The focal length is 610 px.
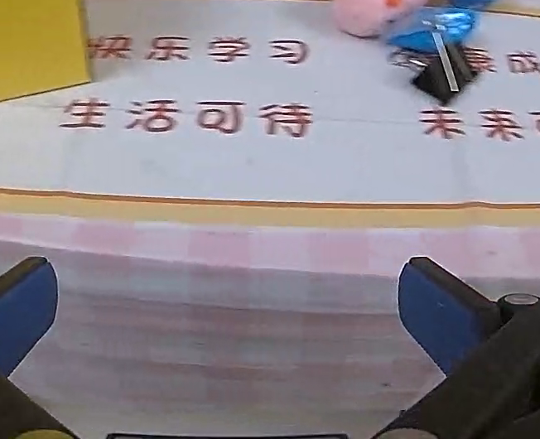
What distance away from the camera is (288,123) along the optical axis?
1.090ft

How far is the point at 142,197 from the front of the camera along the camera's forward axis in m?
0.29

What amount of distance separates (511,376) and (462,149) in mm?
269

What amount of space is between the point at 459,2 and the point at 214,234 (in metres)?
0.26

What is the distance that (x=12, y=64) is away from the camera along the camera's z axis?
0.31 metres

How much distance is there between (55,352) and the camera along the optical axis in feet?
1.07

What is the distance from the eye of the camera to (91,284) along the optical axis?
282 millimetres

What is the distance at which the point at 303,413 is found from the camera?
13.59 inches

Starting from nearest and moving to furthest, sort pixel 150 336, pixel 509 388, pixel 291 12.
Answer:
pixel 509 388 → pixel 150 336 → pixel 291 12

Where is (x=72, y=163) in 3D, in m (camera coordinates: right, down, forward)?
(-0.100, -0.027, 0.302)

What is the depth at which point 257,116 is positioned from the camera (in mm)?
335

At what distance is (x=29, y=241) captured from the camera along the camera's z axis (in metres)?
0.27

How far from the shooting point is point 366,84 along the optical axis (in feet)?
1.18

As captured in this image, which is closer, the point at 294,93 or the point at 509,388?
the point at 509,388

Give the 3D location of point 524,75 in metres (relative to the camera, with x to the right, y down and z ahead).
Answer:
(0.168, -0.088, 0.375)

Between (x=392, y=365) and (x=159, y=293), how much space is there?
0.12 metres

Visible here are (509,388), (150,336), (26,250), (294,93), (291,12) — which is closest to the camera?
(509,388)

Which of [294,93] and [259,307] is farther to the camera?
[294,93]

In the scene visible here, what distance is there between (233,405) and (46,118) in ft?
0.63

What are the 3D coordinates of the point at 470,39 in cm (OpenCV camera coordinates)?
(14.0, -12.0, 39.9)

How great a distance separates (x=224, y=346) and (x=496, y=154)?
0.581 feet

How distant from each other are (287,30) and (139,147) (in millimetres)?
141

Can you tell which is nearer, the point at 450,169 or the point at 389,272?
the point at 389,272
